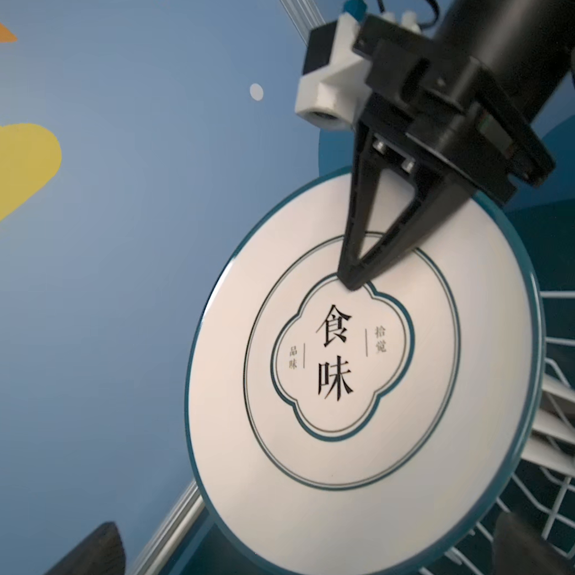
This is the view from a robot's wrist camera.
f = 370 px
Question: Follow the gripper's pointing line: does it get within 3 centimeters of the round white plate located at x=363, y=400? (yes/no)
Answer: no

Question: Distance the end effector must still advance to draw even with the round white plate located at x=363, y=400?
Answer: 8.9 centimeters

